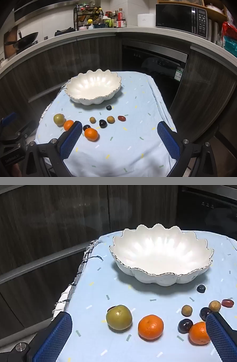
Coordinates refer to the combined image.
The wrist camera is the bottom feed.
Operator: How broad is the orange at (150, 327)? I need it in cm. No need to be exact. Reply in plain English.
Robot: In reality, the orange at (150, 327) is 5 cm wide.
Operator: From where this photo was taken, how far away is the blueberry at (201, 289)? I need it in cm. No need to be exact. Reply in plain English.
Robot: Along the camera's viewing axis, the blueberry at (201, 289) is 38 cm out.
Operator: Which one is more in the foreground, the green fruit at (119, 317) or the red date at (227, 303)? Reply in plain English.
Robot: Of the two, the green fruit at (119, 317) and the red date at (227, 303), the one nearest the camera is the green fruit.
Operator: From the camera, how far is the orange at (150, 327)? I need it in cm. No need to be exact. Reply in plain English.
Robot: Relative to the camera, the orange at (150, 327) sits at a depth of 27 cm.
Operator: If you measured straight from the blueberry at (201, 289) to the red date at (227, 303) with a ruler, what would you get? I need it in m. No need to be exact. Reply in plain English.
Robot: The real-world distance between the blueberry at (201, 289) and the red date at (227, 303) is approximately 0.08 m.
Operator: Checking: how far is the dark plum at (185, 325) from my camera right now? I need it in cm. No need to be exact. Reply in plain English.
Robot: The distance between the lens and the dark plum at (185, 325) is 28 cm.
